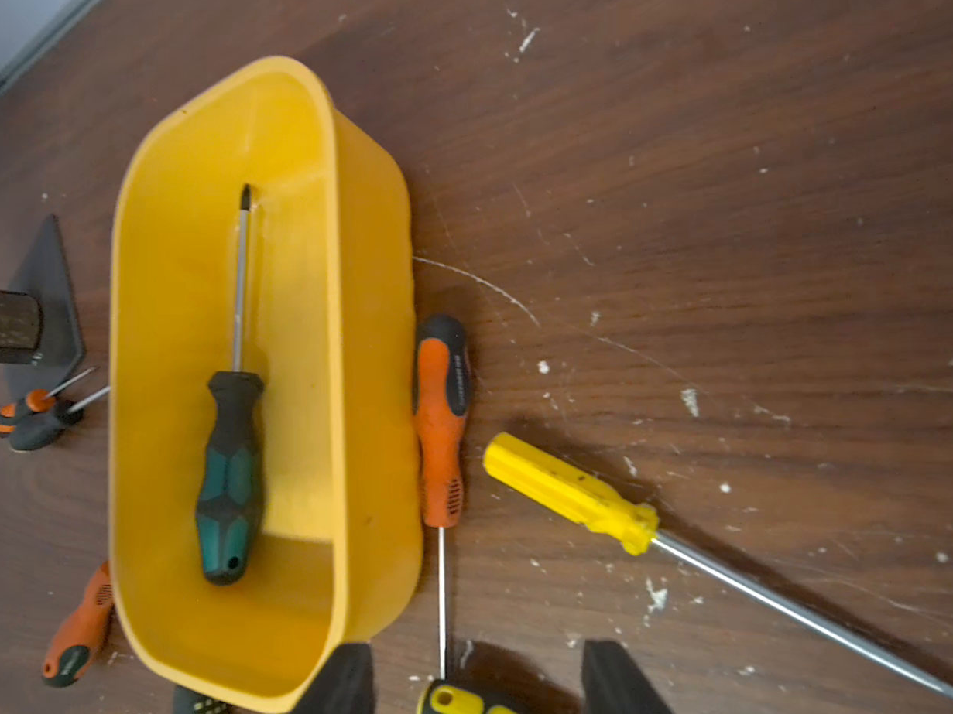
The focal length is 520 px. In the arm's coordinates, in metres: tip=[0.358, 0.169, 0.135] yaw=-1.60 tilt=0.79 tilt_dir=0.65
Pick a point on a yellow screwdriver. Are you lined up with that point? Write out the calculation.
Yellow screwdriver: at (572, 493)
Spot straight below the gripper: (629, 559)
Error right in the image ~ -0.016 m
Error up in the image ~ 0.024 m
Image right, in the arm's axes = (cos(yaw), sin(yaw)) = (cos(-1.60), sin(-1.60)) = (-0.029, -1.000)
Image up, in the arm's axes = (-sin(yaw), cos(yaw)) = (1.000, -0.029)
Move = error right * image right + error up * image up = -0.016 * (-0.029, -1.000) + 0.024 * (1.000, -0.029) = (0.024, 0.015) m
New position = tip + move = (0.358, 0.169) + (0.024, 0.015) = (0.382, 0.184) m
Distance to move = sqrt(0.024**2 + 0.015**2) = 0.028 m
Lined up (within 0.02 m)? 0.028 >= 0.02, so no
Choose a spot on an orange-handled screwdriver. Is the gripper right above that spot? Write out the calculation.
Orange-handled screwdriver: at (443, 373)
Spot straight below the gripper: (629, 559)
Error right in the image ~ -0.067 m
Error up in the image ~ 0.067 m
Image right, in the arm's axes = (cos(yaw), sin(yaw)) = (cos(-1.60), sin(-1.60)) = (-0.029, -1.000)
Image up, in the arm's axes = (-sin(yaw), cos(yaw)) = (1.000, -0.029)
Move = error right * image right + error up * image up = -0.067 * (-0.029, -1.000) + 0.067 * (1.000, -0.029) = (0.069, 0.065) m
New position = tip + move = (0.358, 0.169) + (0.069, 0.065) = (0.427, 0.234) m
Distance to move = sqrt(0.069**2 + 0.065**2) = 0.095 m
Lined up (within 0.02 m)? 0.095 >= 0.02, so no
